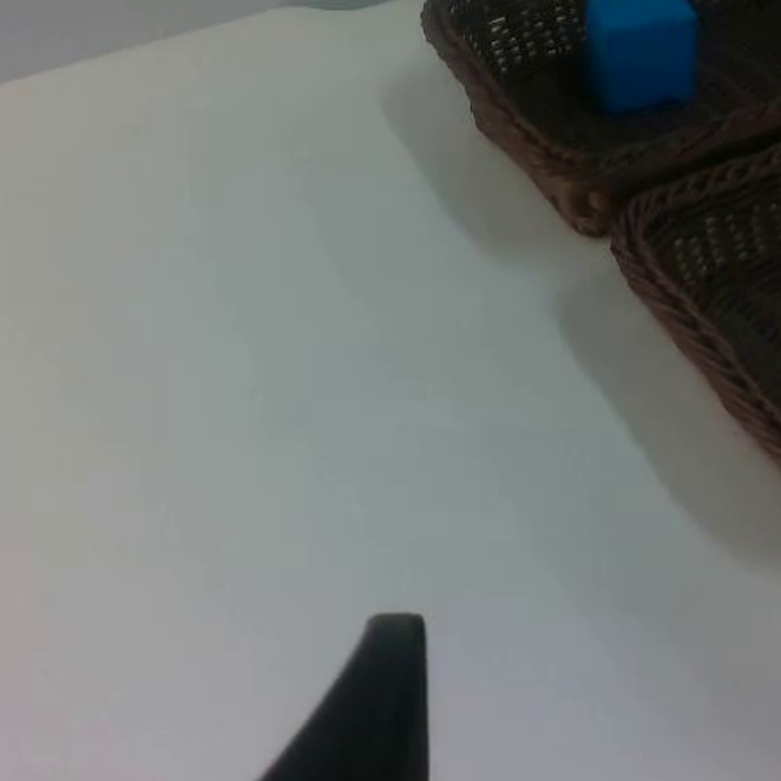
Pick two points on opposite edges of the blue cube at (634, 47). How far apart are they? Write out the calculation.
Real size ≈ 5.9 cm
Opposite edges: (588, 54), (696, 38)
Size in pixels = √((696 − 588)² + (54 − 38)²) = 109 px
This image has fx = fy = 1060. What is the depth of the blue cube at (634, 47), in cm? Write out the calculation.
Depth = focal length × real size ÷ size in pixels = 1060 × 5.9 ÷ 109 = 57.4 cm
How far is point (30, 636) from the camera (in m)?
0.437
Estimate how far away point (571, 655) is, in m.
0.418
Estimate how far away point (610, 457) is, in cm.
47.9
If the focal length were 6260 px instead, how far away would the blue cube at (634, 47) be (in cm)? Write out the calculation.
Depth = focal length × real size ÷ size in pixels = 6260 × 5.9 ÷ 109 = 338.8 cm
